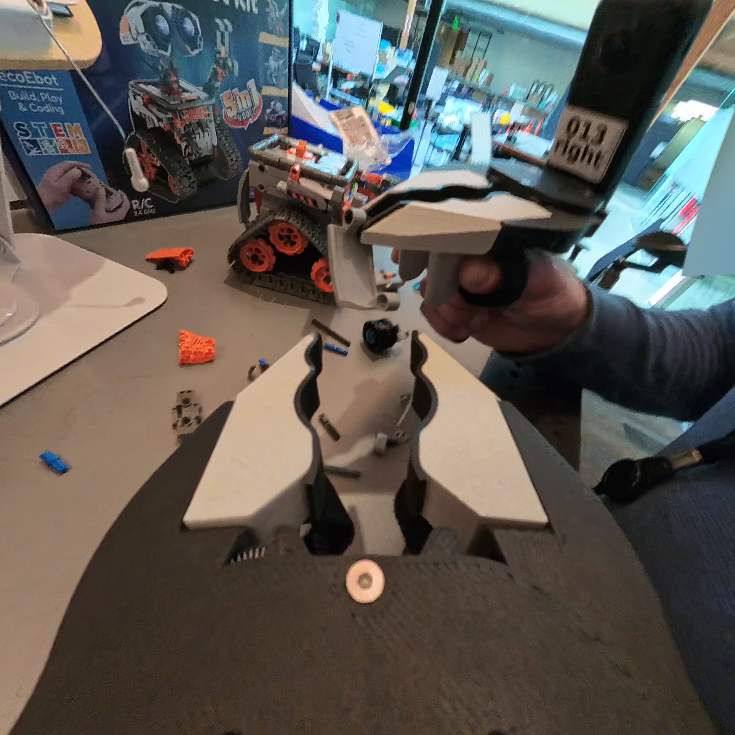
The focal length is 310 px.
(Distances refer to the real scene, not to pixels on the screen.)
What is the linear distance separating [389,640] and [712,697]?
17.8 centimetres

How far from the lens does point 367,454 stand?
23.2cm

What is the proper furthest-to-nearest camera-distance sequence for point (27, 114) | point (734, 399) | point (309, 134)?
point (309, 134) > point (27, 114) > point (734, 399)

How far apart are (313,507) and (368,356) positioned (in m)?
0.232

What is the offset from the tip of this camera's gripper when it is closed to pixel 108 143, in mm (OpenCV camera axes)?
(-257, -207, 155)

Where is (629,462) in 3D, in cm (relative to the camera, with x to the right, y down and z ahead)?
(19.7, 7.2, 23.2)

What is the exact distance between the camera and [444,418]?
86 mm

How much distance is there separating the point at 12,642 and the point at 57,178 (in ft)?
1.202

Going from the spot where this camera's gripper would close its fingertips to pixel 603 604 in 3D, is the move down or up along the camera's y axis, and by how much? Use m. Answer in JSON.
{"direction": "down", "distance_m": 0.054}

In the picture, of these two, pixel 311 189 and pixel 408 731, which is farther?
pixel 311 189

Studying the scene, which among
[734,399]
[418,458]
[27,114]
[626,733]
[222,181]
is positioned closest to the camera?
[626,733]

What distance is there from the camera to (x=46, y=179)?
0.940 feet

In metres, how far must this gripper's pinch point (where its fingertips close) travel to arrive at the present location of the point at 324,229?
0.213

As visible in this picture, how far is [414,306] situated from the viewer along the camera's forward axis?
386 millimetres

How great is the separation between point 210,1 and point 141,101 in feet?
0.403

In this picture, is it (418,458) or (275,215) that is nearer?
(418,458)

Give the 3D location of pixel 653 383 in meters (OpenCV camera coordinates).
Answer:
(0.241, 0.013, 0.260)

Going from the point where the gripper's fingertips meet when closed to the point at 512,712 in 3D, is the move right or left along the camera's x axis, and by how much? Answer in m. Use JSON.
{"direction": "right", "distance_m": 0.017}

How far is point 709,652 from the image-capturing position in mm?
128

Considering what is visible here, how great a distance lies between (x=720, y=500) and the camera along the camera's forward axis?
0.167 meters

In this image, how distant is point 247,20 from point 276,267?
272 mm

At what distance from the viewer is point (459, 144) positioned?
14.283 ft

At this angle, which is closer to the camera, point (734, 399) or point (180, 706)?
point (180, 706)

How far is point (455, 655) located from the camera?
42 mm

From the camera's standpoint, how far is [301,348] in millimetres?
118

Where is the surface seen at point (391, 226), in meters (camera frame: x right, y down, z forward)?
(0.010, -0.061, 0.134)

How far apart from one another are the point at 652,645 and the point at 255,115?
1.793 ft
